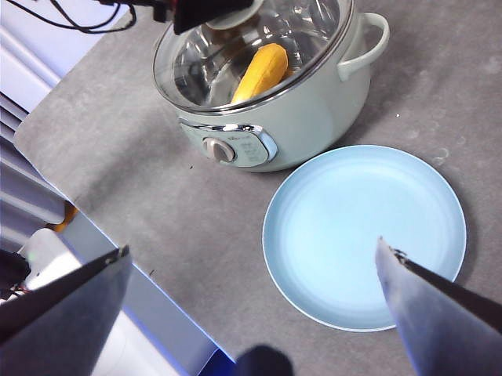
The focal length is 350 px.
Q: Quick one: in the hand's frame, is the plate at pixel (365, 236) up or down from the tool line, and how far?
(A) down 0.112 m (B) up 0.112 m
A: (A)
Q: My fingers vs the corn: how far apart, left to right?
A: Right 0.006 m.
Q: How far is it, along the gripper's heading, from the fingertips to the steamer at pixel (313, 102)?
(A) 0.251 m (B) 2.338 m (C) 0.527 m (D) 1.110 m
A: (A)
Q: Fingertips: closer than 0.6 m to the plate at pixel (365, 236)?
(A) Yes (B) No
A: (A)
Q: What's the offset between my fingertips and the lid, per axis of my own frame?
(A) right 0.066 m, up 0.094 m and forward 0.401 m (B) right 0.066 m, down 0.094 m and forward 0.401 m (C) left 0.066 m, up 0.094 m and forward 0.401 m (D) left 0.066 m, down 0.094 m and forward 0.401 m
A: (A)
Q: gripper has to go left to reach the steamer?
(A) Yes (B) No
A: (B)
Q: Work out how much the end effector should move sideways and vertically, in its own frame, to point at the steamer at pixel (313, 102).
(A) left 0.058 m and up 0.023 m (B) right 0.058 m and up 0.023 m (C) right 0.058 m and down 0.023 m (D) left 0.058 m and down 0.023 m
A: (B)
